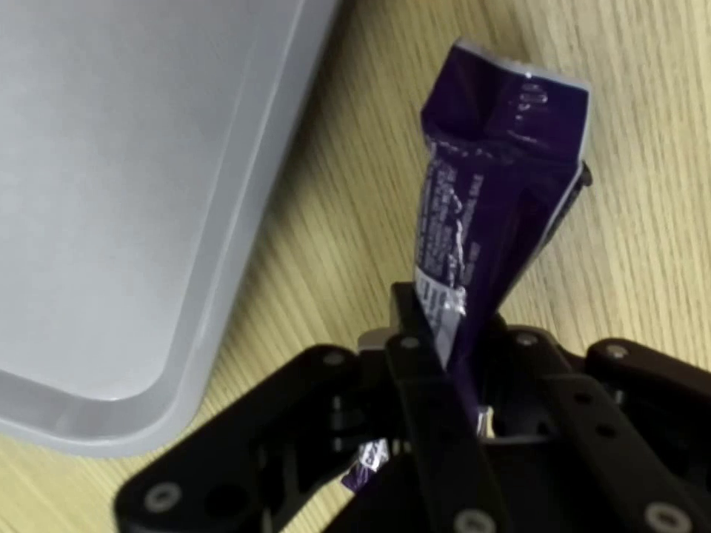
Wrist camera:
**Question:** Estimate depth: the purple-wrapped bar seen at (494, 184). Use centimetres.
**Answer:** 11.8 cm

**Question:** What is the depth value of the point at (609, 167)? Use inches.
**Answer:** 6.9 in

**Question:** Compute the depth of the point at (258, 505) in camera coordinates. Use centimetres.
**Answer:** 8.7 cm

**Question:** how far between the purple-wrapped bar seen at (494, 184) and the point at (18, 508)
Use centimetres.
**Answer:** 30.8 cm

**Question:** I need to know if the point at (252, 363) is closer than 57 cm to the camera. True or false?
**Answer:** true

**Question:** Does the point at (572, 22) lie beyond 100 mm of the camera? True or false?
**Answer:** true

